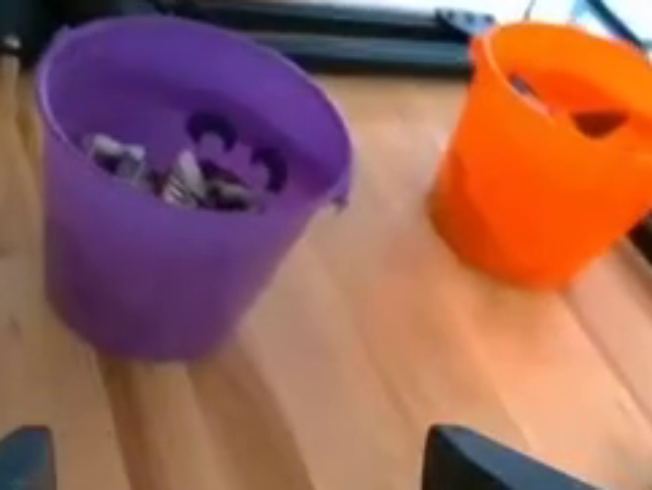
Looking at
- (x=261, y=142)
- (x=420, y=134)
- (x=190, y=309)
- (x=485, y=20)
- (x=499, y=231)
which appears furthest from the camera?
(x=485, y=20)

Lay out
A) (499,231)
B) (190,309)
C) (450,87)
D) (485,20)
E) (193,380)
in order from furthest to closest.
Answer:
(485,20) → (450,87) → (499,231) → (193,380) → (190,309)

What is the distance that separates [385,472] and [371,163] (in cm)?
25.7

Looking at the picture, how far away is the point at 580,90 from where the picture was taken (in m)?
0.628

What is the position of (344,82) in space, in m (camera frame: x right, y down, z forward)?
(0.012, -0.124, 0.702)

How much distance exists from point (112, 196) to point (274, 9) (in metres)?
0.396

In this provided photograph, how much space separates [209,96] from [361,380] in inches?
6.75

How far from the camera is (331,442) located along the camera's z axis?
44.0cm

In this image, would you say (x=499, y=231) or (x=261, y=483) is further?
(x=499, y=231)

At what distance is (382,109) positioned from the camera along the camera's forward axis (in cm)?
69.0

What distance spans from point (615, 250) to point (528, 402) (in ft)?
0.618

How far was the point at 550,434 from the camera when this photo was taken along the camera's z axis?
1.642 feet

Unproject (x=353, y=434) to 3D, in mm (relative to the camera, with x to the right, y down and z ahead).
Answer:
(13, 96, 448)

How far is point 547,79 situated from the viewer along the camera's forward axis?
623 mm

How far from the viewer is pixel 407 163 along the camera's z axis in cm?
64.8

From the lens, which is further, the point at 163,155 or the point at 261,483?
the point at 163,155

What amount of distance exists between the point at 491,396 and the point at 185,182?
21.3 cm

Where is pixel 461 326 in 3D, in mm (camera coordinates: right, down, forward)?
(78, 49, 540)

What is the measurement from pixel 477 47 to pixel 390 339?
18.4 cm

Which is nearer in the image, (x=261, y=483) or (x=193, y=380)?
(x=261, y=483)

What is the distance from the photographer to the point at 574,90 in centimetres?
62.8

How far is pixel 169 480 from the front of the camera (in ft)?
1.275

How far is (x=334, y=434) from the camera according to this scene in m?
0.444
